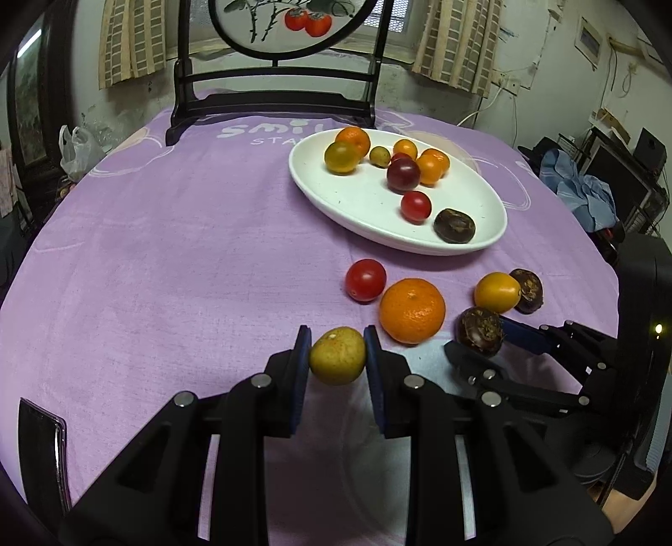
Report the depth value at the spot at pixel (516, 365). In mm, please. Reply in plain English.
Seen from the camera, the spot at pixel (516, 365) lies at a depth of 163 millimetres.
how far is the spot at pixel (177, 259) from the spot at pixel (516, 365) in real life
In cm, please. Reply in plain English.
distance from the spot at pixel (516, 365) to the spot at pixel (177, 259) is roughly 29.3 centimetres
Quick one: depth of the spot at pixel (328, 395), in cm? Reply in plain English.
Measured from the camera, the spot at pixel (328, 395) is 14.0 centimetres away.
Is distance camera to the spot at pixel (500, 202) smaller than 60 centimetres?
yes
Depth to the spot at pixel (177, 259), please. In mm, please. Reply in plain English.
The distance between the lens and the spot at pixel (177, 259) is 184 millimetres.
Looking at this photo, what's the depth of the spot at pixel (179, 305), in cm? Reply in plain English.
The range from the camera to the spot at pixel (179, 305) is 16.0 centimetres.
